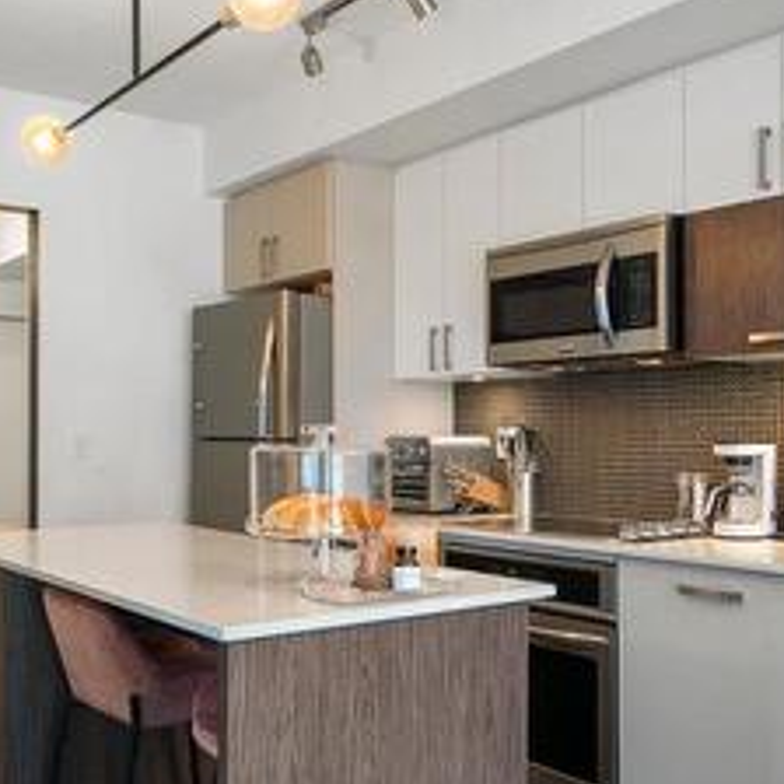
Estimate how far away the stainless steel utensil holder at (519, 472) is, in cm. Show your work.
Edges: (514, 424), (526, 533)
True size ≈ 37.5 cm
Size in pixels = √((526 - 514)² + (533 - 424)²) = 110 px
Focal length ≈ 1030 px
Distance from the camera = focal length × true size / size in pixels = 1030 × 37.5 / 110 = 351.1 cm
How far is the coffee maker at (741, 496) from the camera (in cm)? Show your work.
Edges: (744, 443), (744, 538)
True size ≈ 27.2 cm
Size in pixels = 538 - 443 = 95 px
Distance from the camera = focal length × true size / size in pixels = 1030 × 27.2 / 95 = 294.9 cm
